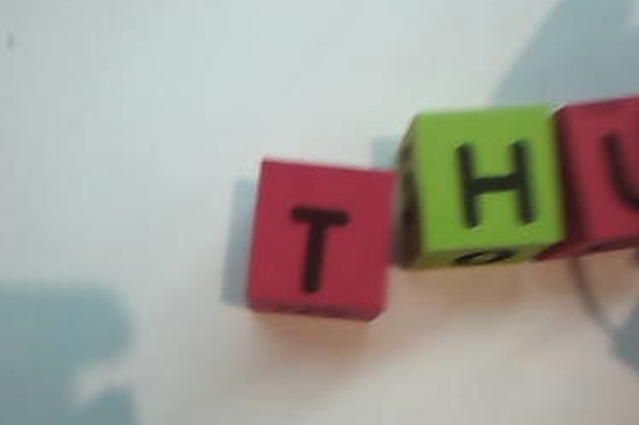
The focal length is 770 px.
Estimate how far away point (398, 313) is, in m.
0.319
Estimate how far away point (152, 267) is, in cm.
31.9
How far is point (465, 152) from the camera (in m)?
0.281
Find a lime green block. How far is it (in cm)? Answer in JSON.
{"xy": [480, 190], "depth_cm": 27.8}
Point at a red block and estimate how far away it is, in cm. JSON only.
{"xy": [322, 236], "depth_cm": 27.4}
